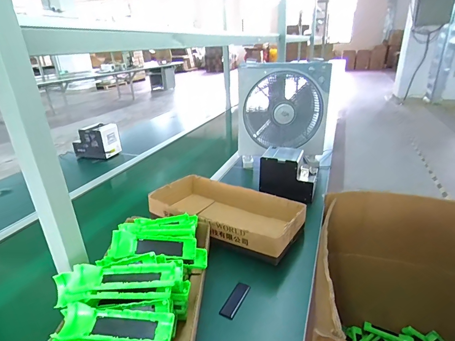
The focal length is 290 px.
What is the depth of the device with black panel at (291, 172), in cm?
98.9
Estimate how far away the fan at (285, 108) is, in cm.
120.5
